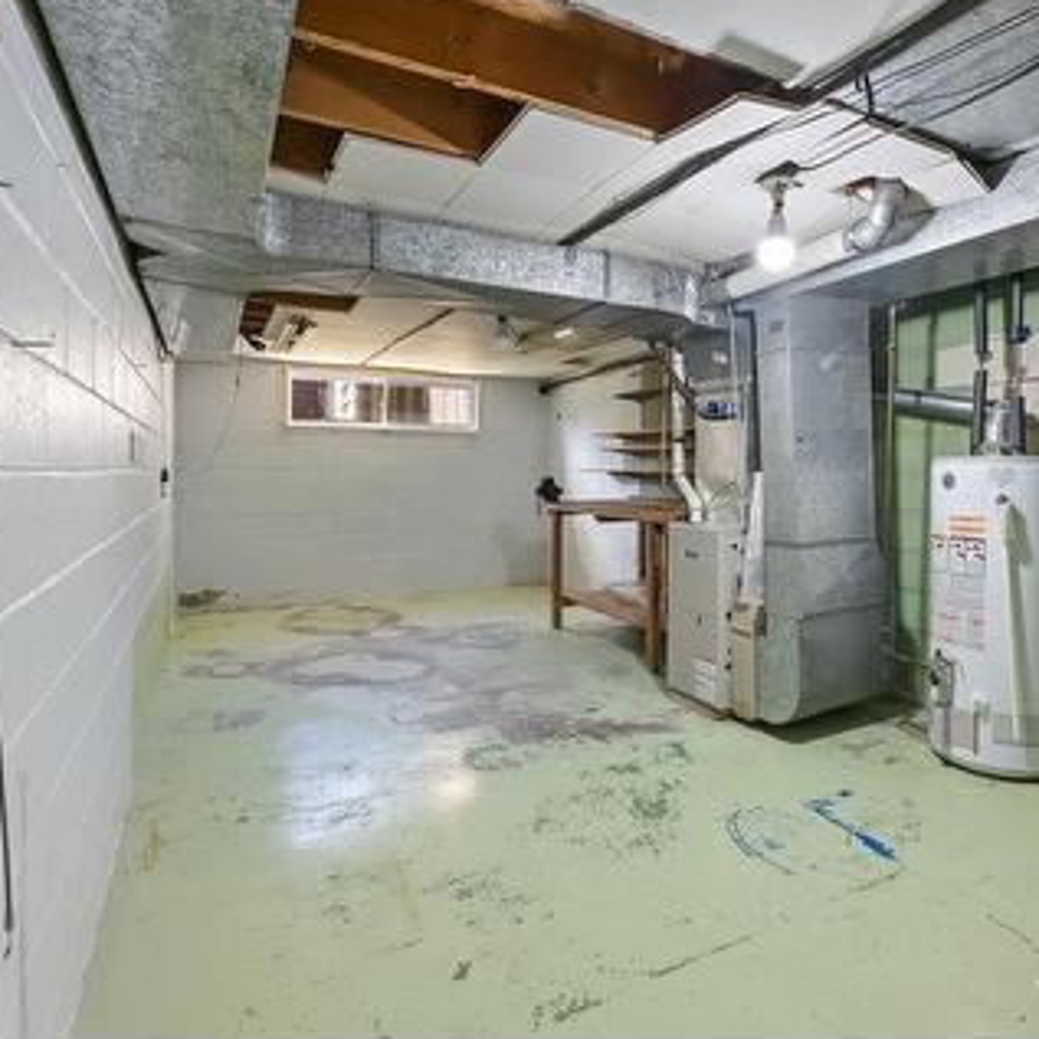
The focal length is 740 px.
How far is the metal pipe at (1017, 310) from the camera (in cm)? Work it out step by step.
Edges: (1010, 277), (1021, 345)
Real size ≈ 29.3 cm
Size in pixels = √((1021 − 1010)² + (345 − 277)²) = 69 px
Distance from the camera = focal length × real size / size in pixels = 740 × 29.3 / 69 = 314.2 cm
